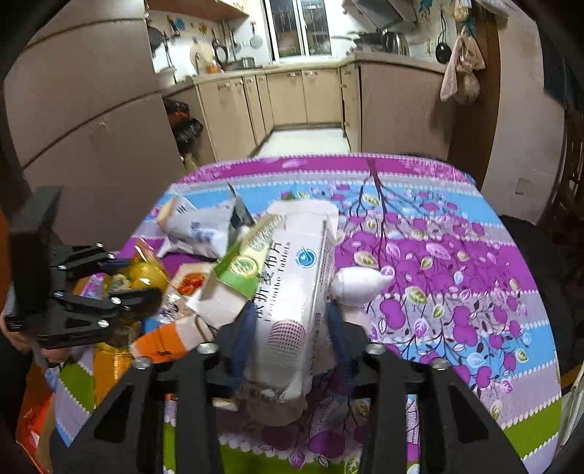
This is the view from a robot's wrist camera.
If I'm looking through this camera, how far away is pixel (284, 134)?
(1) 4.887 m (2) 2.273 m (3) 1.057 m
(2)

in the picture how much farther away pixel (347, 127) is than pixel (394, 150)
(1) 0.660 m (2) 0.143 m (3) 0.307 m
(1)

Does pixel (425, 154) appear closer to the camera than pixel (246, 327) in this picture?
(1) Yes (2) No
(2)

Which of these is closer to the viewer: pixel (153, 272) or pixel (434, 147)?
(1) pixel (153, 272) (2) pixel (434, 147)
(1)

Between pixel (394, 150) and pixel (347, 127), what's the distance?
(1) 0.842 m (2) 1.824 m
(1)

